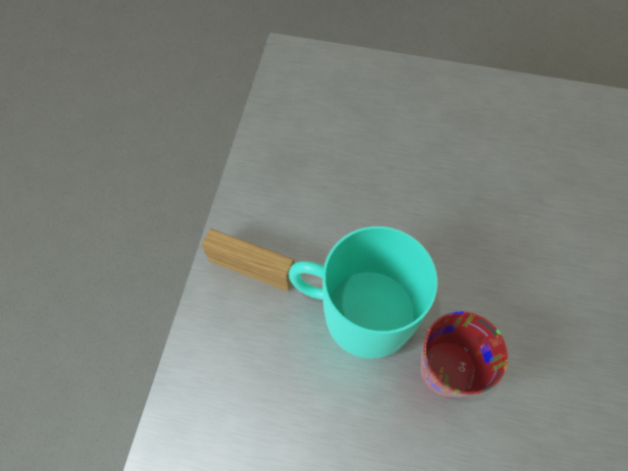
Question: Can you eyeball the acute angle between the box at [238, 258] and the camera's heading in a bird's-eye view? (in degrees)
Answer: 67

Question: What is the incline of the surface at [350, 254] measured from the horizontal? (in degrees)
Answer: 89

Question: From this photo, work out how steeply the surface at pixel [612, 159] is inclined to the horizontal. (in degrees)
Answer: 0

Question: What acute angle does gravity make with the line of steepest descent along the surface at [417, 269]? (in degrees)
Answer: 1

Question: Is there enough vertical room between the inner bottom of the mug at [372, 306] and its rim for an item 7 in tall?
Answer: no

